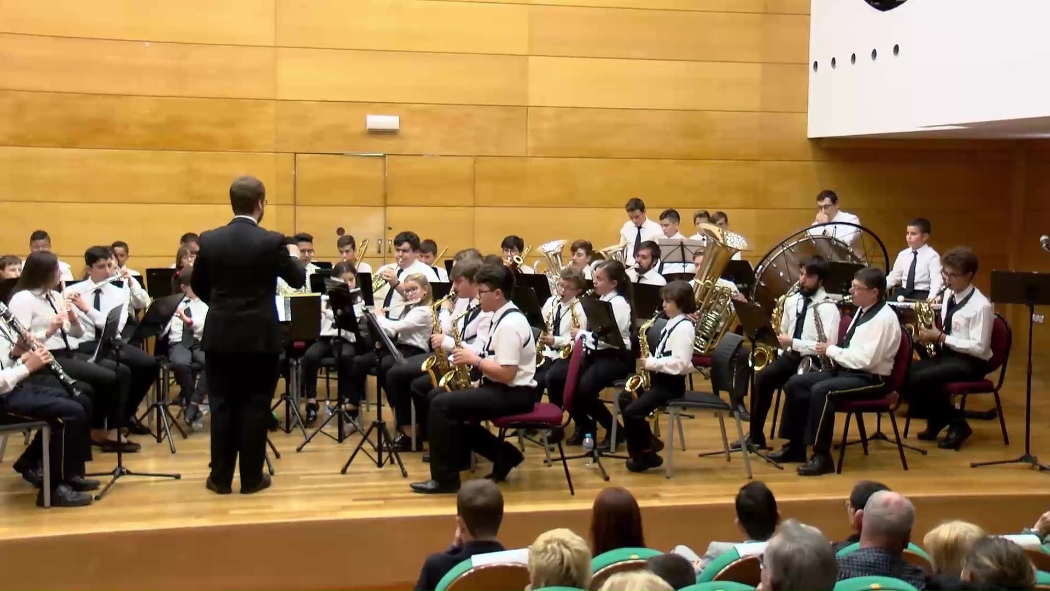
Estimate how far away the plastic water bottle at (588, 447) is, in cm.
653.9
